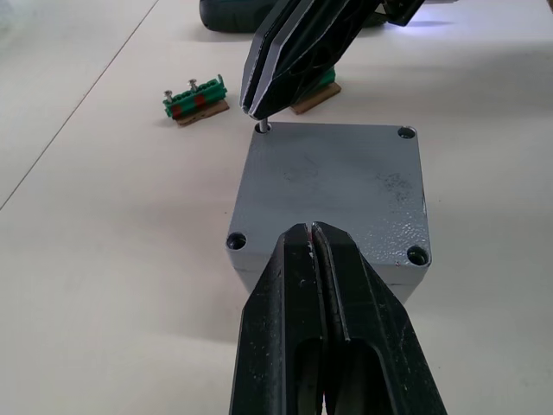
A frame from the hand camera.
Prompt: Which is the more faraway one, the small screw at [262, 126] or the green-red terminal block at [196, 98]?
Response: the green-red terminal block

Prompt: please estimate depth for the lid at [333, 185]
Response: 13.8 cm

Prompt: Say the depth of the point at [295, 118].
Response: 25.6 cm

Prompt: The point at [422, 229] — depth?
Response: 12.2 cm

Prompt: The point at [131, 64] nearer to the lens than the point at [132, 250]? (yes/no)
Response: no

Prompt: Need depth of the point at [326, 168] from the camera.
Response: 14.4 cm

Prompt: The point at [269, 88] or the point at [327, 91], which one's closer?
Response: the point at [269, 88]

